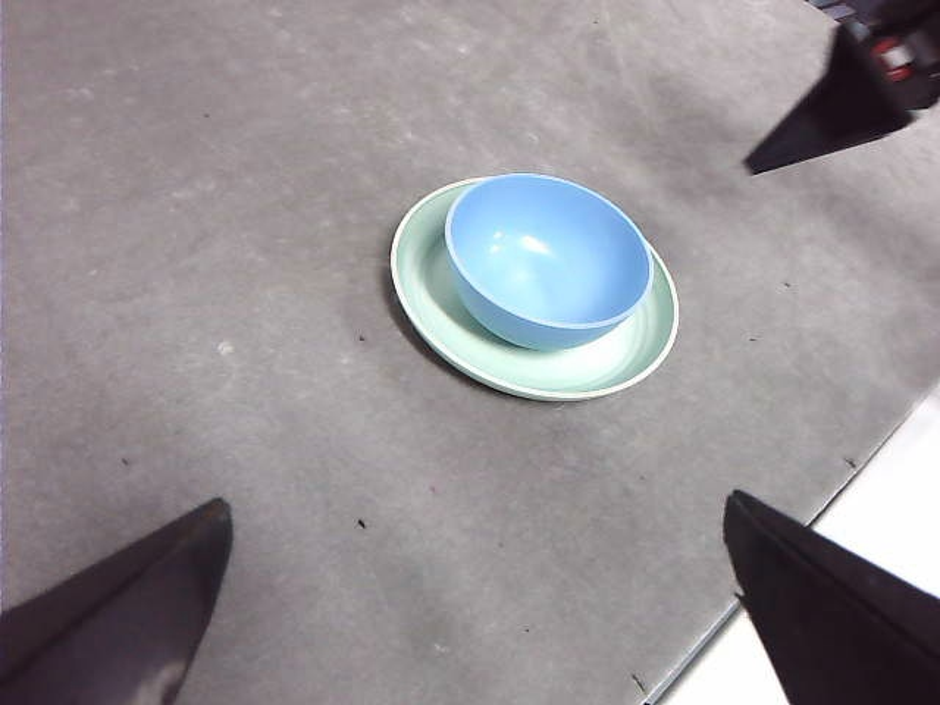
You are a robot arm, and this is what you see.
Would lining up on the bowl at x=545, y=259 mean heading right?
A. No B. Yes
B
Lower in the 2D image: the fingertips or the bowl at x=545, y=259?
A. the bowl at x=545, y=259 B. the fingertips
B
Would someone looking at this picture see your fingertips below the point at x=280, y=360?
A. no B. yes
B
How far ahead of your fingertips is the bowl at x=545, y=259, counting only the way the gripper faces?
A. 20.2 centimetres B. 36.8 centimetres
B
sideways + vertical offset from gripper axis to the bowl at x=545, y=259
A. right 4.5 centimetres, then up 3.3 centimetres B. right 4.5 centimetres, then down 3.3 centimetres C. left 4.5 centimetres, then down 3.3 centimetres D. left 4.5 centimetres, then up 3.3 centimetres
B
